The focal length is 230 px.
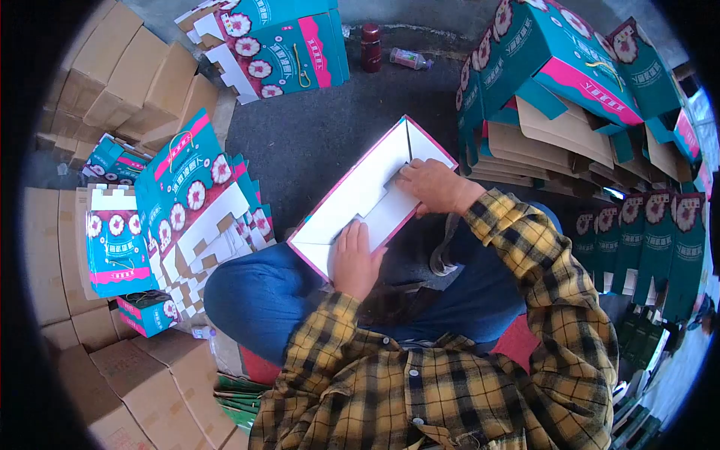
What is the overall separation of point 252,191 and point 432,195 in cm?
64.6

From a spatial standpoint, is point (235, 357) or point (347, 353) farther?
point (235, 357)

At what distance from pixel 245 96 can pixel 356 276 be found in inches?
35.28

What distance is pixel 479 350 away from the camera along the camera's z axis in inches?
14.84

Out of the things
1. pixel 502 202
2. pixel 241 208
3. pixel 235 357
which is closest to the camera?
pixel 502 202

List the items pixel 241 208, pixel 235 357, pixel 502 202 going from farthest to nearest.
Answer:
pixel 235 357 → pixel 241 208 → pixel 502 202

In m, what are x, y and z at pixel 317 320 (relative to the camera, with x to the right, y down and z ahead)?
(-0.098, 0.158, 0.345)

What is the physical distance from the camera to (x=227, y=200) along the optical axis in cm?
56.8

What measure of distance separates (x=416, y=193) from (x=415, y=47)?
781mm

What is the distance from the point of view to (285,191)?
2.522ft

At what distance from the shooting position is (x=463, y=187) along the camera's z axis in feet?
0.996

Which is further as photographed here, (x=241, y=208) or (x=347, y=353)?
(x=241, y=208)

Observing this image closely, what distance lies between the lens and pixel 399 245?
2.470ft

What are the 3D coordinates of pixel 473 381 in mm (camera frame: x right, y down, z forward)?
(113, 184, 206)

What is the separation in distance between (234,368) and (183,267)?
0.585 m

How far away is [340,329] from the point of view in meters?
0.340

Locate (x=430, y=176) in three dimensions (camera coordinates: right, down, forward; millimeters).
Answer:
(83, -72, 345)

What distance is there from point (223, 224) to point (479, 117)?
0.778 meters

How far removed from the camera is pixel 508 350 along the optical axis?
0.691 metres

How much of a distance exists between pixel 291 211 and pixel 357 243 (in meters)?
0.459

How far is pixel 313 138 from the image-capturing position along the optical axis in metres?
0.778

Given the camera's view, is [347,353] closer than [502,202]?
No

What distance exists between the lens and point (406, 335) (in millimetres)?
415
